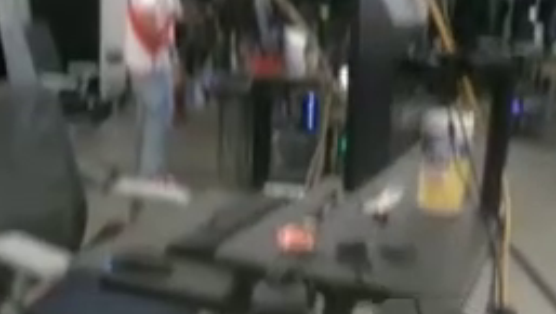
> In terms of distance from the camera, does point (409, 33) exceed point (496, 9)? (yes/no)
No.
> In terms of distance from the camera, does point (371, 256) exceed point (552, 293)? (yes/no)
No.
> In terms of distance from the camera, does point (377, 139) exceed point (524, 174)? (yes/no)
No.
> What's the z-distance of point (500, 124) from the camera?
Approx. 1.41 m.
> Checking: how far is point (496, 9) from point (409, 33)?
Approx. 4.24 m.
